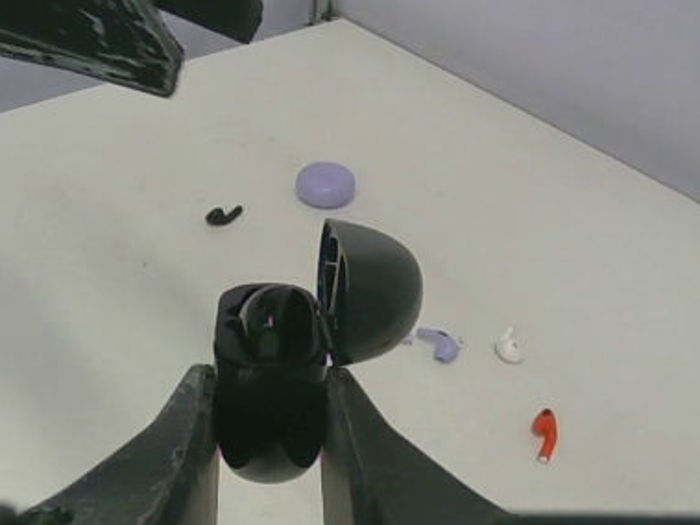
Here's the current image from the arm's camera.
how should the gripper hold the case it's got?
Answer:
gently by its sides, keeping it upright
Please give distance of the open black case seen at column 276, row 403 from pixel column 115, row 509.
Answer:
5.0 centimetres.
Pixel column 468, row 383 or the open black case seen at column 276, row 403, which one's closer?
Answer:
The open black case seen at column 276, row 403.
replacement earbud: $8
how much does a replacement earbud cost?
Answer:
$8
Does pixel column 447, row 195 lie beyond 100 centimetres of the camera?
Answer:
No.
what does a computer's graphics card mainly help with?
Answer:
drawing images on the screen
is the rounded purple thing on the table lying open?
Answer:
no, it's closed
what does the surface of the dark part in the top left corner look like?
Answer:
it's dark and shiny with pale, scuffed-looking streaks.
